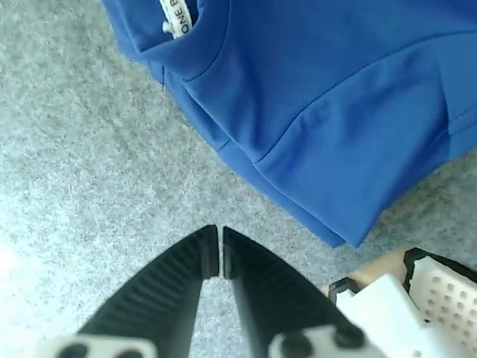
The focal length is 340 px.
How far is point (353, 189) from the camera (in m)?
0.191
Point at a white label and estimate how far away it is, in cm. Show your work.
Pixel: (174, 14)
Edges: (166, 19), (190, 16)
Size in pixels = √((190 − 166)² + (19 − 16)²) = 24 px
Actual size ≈ 1.0 cm
Depth = focal length × actual size / size in pixels = 340 × 1.0 / 24 = 14.2 cm
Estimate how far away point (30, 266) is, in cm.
24.3
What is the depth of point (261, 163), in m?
0.192
